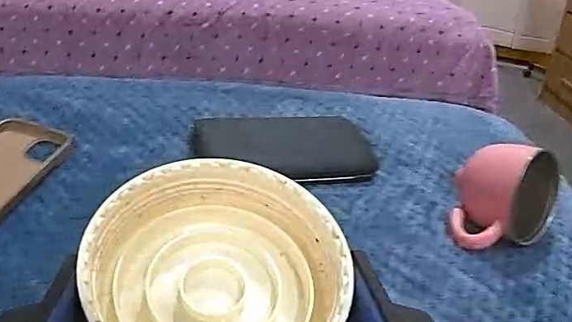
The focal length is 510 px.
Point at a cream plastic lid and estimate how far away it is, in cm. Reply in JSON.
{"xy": [214, 293], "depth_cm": 10.7}
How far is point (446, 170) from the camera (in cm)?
43.8
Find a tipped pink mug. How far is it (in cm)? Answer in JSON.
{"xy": [507, 194], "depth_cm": 33.0}
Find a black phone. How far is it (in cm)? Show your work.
Position in the image: (283, 149)
Opposite edges: (189, 153), (374, 150)
Size in pixels = sqrt((374 - 189)^2 + (153 - 150)^2) = 185 px
Actual size: about 16.2 cm
Distance from the camera = focal length * actual size / size in pixels = 510 * 16.2 / 185 = 44.7 cm
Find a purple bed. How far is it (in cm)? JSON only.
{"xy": [114, 2], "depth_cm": 99.4}
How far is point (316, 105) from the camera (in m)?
0.504
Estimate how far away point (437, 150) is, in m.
0.460
